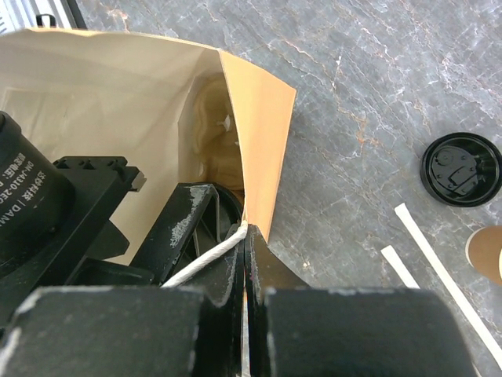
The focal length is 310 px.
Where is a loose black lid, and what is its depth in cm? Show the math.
Pixel: (460, 169)
Edges: (460, 133), (460, 206)
Span in pixels = 206 − 133 = 73 px
Real span ≈ 8.9 cm
Distance = focal length × real span ÷ span in pixels = 310 × 8.9 ÷ 73 = 37.8 cm
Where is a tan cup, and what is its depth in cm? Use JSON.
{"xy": [488, 253], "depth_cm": 32.5}
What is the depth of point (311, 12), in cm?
42.6
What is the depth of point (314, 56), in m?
0.424
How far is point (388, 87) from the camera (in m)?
0.408
